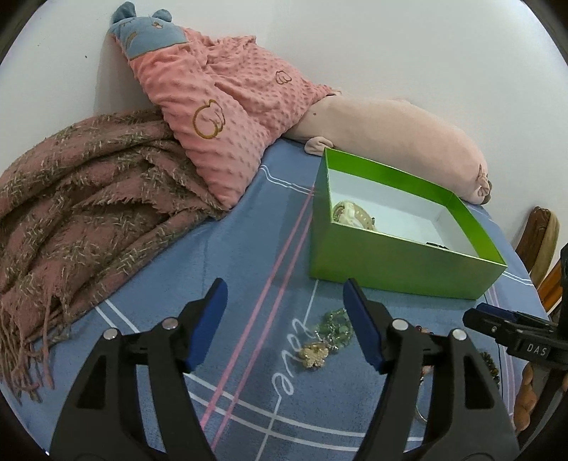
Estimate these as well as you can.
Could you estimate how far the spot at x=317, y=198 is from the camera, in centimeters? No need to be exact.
28 cm
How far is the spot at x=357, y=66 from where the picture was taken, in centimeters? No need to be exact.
56 cm
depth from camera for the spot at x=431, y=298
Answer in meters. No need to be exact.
0.21 m
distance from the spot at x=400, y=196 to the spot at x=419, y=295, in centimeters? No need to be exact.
20 cm
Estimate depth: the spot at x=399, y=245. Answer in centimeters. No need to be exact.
17 cm
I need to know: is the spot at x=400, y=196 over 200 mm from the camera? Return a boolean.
true
